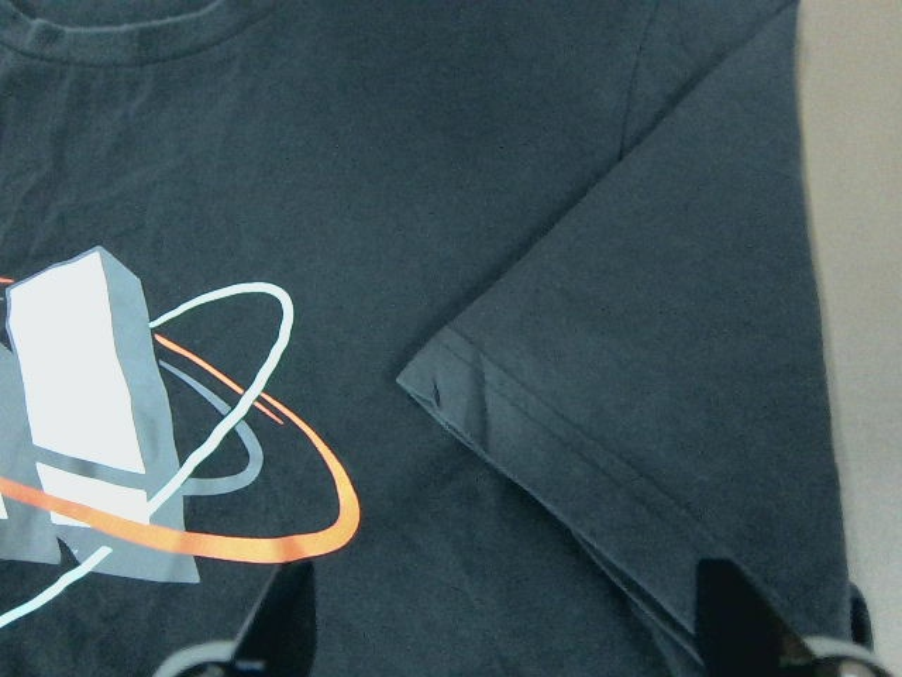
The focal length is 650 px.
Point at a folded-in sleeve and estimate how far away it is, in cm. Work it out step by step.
Location: (634, 373)
Edge pixels: (411, 358), (819, 320)
Span in pixels = sqrt((819 - 411)^2 + (358 - 320)^2) = 410 px
True span: about 12.8 cm
Distance from the camera = focal length * true span / span in pixels = 650 * 12.8 / 410 = 20.3 cm
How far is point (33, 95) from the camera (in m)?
0.253
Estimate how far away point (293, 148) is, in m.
0.243
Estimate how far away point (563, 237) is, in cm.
21.9
